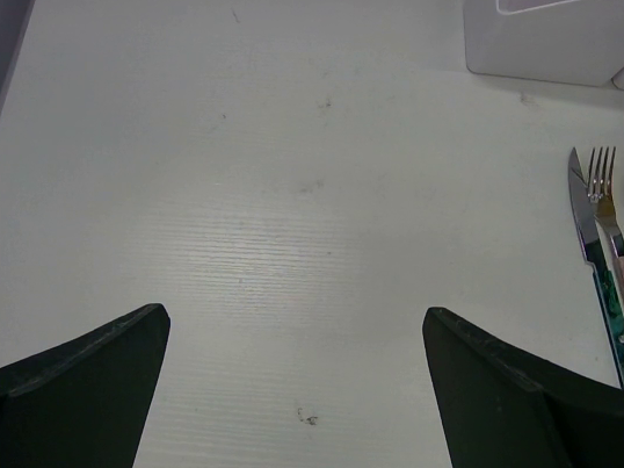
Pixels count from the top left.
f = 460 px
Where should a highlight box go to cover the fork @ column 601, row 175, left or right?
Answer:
right
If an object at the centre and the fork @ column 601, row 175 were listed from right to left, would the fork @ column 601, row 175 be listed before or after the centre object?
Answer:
before
